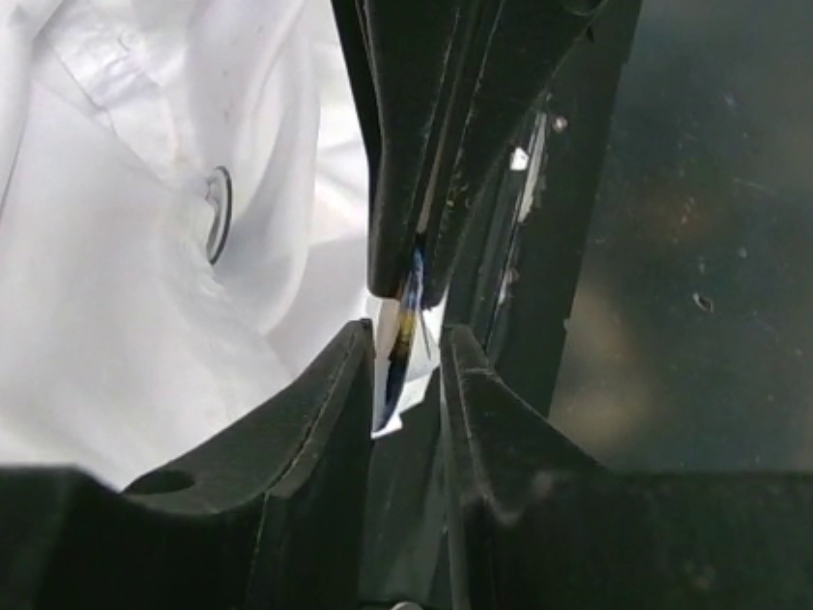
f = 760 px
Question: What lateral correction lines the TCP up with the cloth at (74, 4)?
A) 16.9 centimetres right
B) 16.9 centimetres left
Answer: B

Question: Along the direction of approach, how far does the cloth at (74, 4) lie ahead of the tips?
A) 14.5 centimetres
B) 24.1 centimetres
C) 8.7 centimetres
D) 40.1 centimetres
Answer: B

